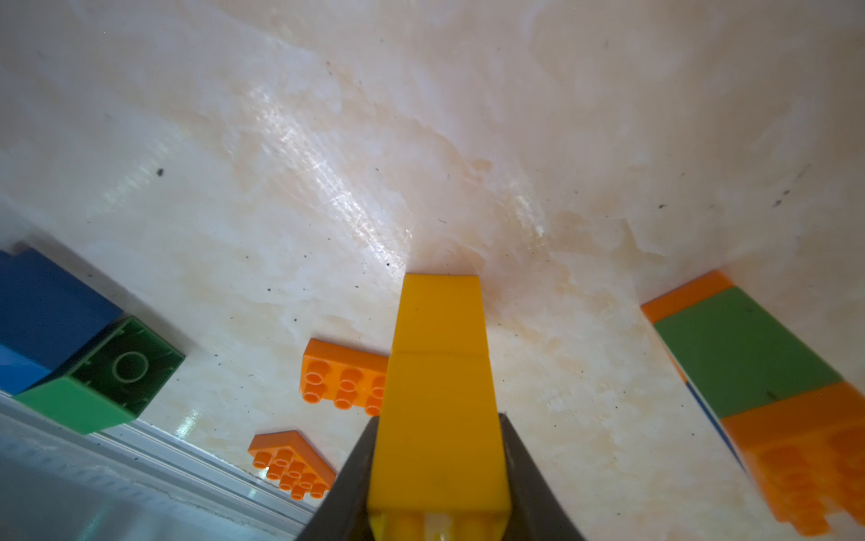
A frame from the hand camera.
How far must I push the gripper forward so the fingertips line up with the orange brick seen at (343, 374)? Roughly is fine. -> 5 centimeters from the fingertips.
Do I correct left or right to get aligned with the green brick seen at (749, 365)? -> Right!
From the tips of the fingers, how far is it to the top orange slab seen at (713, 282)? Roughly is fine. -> Something like 12 centimeters.
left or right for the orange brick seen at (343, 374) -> It's left for the orange brick seen at (343, 374).
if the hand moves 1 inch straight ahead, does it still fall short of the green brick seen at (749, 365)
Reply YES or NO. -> NO
